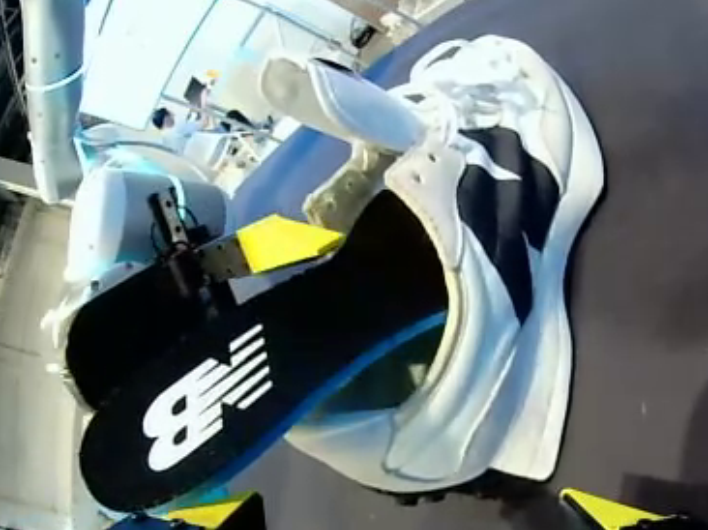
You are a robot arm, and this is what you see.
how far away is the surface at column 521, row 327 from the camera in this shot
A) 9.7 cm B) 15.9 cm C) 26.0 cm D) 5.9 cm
B
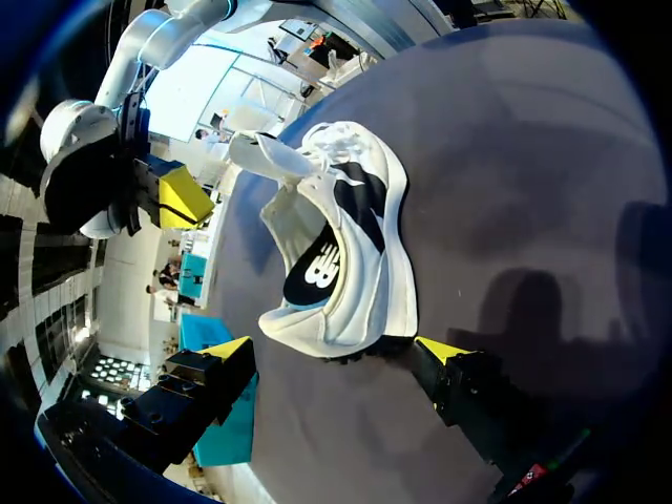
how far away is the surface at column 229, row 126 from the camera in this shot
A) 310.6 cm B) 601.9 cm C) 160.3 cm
A
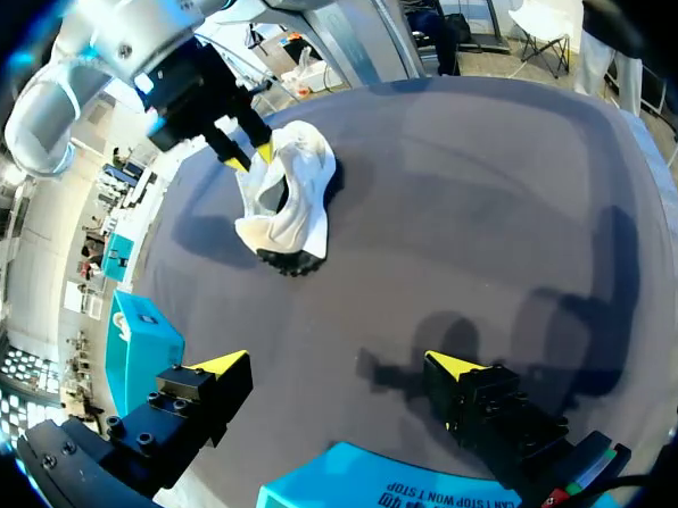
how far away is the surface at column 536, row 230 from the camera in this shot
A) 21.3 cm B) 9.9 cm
A
